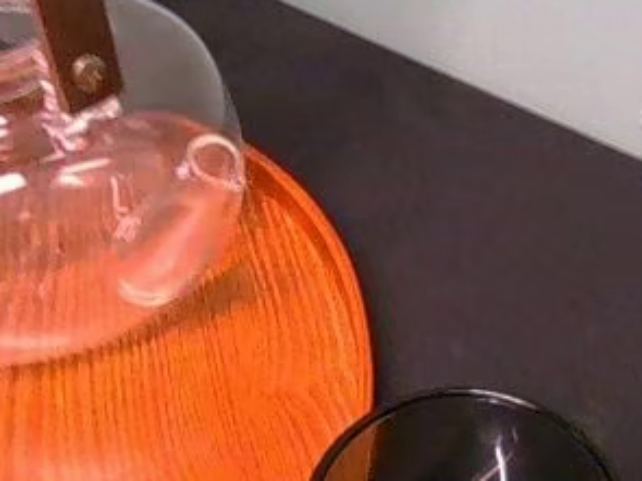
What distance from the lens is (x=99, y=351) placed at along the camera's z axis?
0.944ft

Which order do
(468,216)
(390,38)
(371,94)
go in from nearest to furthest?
(468,216), (371,94), (390,38)

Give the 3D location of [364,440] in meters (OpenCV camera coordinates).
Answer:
(0.010, 0.044, 0.186)

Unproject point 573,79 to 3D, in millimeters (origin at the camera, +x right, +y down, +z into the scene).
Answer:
(112, -72, 372)

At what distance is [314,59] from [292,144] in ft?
0.246

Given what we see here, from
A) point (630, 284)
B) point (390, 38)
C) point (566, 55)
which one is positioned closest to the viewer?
point (630, 284)

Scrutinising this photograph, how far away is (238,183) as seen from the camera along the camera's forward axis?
223mm

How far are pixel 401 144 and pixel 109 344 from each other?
154 millimetres

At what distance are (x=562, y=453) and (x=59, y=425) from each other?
155mm

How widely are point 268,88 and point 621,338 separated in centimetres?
21.6

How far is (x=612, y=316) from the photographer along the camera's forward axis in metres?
0.286

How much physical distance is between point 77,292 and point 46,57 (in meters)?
0.069

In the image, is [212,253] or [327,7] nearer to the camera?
[212,253]

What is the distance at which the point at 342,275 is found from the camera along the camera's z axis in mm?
286

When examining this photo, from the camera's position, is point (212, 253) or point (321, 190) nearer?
point (212, 253)

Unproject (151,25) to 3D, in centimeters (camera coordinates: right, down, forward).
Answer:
(-5.4, -7.0, 29.0)

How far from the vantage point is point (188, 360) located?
0.282 m

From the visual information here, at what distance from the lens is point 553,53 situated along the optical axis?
37.4 centimetres

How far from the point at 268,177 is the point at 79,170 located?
9.8 centimetres

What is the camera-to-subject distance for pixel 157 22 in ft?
0.962

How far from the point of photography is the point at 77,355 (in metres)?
0.288

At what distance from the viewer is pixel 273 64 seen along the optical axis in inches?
17.22

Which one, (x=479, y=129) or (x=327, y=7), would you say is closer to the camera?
(x=479, y=129)
